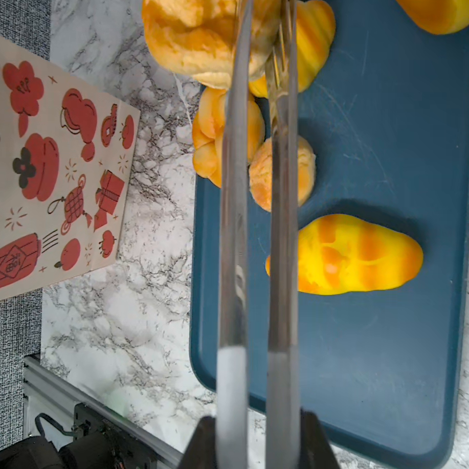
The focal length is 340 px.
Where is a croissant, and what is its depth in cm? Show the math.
Position in the image: (357, 253)
Edges: (360, 219), (361, 291)
Size in the image = sqrt((361 - 360)**2 + (291 - 219)**2) = 72 px
Physical size ~ 5.2 cm
Depth = focal length * physical size / size in the image = 340 * 5.2 / 72 = 24.6 cm
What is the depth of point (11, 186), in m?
0.32
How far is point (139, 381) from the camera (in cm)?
48.0
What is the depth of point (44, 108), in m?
0.33
